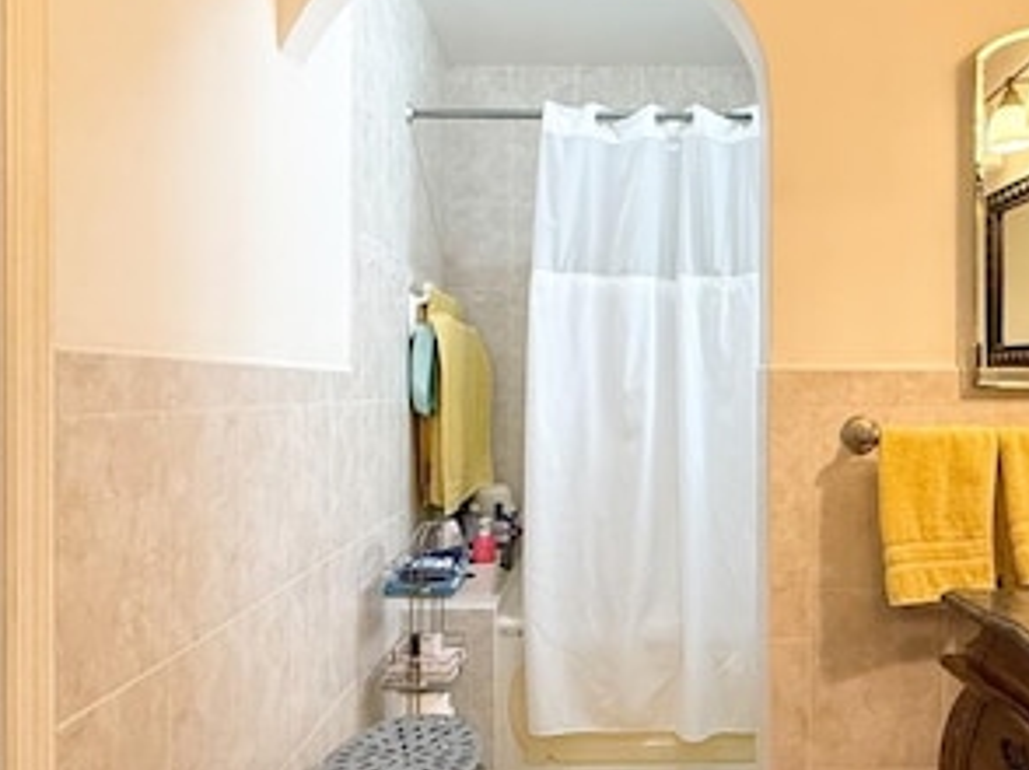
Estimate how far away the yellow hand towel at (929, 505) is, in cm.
134.0
